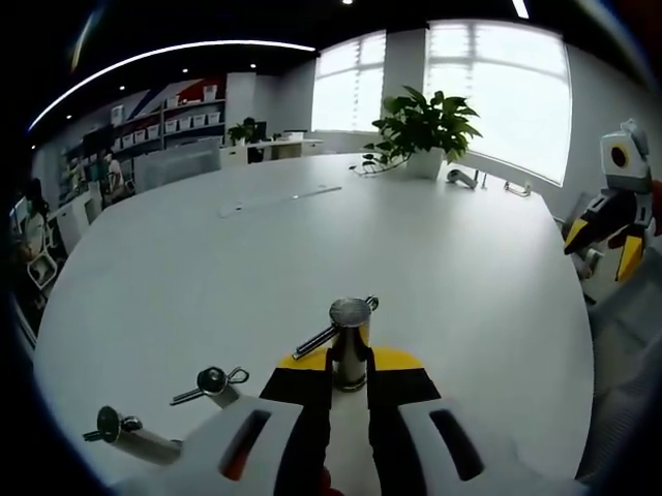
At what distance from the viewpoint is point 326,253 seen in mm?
261

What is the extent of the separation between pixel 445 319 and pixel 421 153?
2.241 ft

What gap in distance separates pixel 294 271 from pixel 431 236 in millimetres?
217

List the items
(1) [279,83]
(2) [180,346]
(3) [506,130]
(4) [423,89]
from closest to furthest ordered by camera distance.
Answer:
(2) [180,346] < (3) [506,130] < (4) [423,89] < (1) [279,83]

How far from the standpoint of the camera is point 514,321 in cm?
16.8

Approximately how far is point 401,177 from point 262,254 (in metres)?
0.624

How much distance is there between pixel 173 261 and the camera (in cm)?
21.9

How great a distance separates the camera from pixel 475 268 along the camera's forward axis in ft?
0.825

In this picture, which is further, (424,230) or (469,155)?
(469,155)

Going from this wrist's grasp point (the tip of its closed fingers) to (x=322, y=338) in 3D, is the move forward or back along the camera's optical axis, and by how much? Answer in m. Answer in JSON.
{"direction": "back", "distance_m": 0.020}

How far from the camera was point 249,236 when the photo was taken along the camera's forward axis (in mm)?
287

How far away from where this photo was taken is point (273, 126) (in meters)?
4.442

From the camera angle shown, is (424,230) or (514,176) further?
(514,176)

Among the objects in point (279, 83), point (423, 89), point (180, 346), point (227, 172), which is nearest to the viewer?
point (180, 346)

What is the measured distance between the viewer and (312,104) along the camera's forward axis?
11.503ft

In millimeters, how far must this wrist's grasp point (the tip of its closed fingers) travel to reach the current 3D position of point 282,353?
57

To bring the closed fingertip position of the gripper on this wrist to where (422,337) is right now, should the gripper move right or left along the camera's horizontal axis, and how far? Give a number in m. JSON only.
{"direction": "right", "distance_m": 0.058}

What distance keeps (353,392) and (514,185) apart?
5.992 feet

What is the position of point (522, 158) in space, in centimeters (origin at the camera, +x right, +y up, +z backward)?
(175.7, 93.5, -149.5)

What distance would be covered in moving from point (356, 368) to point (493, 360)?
4.71 inches

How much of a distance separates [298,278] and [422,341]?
0.133m

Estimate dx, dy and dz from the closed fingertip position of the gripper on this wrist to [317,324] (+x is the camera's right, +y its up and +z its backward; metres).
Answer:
(-0.027, 0.000, -0.052)

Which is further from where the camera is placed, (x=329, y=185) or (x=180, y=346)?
(x=329, y=185)

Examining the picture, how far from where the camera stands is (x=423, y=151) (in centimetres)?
68.5

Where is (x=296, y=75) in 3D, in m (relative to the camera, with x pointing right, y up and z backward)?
(-1.104, 3.878, -3.545)

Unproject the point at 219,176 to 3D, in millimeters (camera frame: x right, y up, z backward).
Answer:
(-467, 281, -672)

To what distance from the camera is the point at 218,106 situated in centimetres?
339.8
